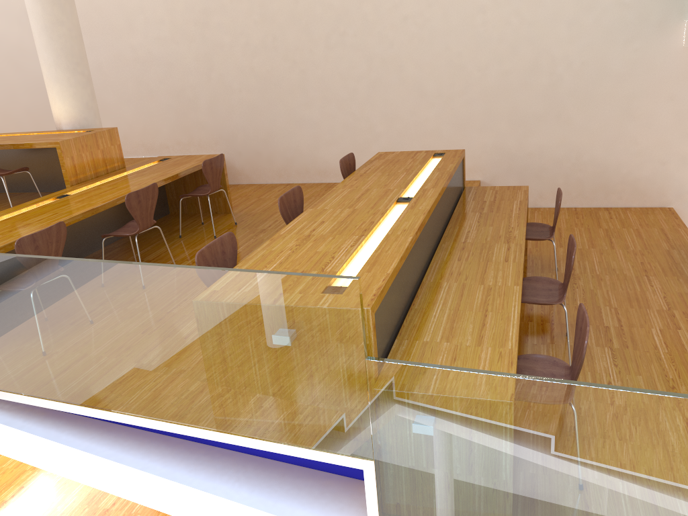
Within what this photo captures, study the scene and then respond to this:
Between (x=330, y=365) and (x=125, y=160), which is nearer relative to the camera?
(x=330, y=365)

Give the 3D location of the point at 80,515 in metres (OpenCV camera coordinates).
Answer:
(-2.71, 2.65, 6.14)

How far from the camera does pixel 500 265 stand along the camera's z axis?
3.36 m

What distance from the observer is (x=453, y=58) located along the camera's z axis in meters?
6.17

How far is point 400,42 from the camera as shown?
627 centimetres

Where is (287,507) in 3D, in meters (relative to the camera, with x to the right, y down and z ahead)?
(-0.25, 1.10, 2.62)

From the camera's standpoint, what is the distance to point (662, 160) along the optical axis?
19.5 ft

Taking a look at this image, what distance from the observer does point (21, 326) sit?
9.36 feet

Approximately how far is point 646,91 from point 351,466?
5076 millimetres

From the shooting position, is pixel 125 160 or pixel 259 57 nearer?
pixel 259 57

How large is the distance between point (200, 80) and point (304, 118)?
136cm

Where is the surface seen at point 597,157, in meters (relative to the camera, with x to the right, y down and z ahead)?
(2.60, -1.03, 6.10)

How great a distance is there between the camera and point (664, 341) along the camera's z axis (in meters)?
3.59

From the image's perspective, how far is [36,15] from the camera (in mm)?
5450

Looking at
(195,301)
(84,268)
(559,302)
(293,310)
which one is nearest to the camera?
(293,310)

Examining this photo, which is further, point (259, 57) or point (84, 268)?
point (259, 57)

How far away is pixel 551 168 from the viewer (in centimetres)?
627

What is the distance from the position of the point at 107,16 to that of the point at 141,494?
20.2 feet

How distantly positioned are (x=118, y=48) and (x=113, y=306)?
572 cm

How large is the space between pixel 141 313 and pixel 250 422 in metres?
0.65

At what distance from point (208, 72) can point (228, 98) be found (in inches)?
14.4

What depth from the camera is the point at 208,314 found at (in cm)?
239

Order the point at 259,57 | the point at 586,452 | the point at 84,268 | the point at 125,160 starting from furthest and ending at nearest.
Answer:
1. the point at 125,160
2. the point at 259,57
3. the point at 84,268
4. the point at 586,452
